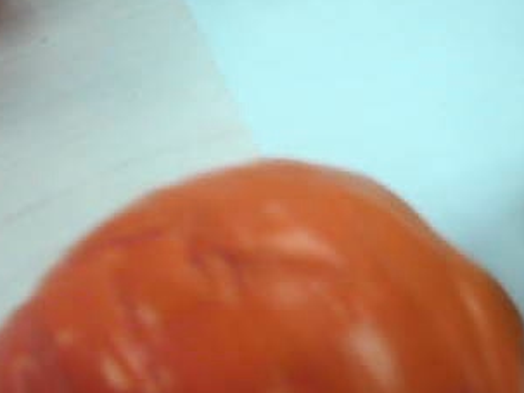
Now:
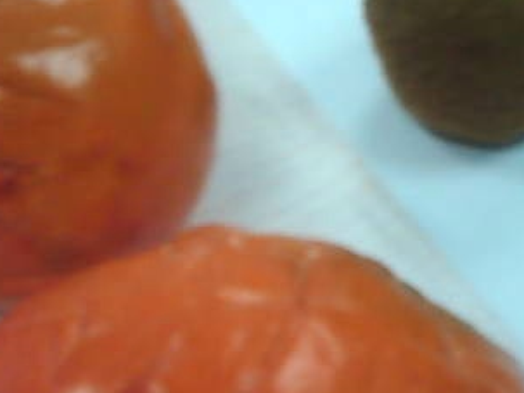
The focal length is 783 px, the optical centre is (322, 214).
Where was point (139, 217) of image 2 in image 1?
out of view
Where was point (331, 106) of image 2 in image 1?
out of view
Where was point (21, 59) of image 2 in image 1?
out of view
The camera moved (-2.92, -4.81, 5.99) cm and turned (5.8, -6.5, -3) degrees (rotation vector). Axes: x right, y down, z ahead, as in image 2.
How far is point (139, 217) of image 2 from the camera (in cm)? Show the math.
Match in image 1: out of view, so can't triangulate
Depth by eye ≈ 13.4 cm
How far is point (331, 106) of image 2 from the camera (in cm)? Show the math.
Match in image 1: out of view, so can't triangulate
Depth by eye ≈ 20.7 cm
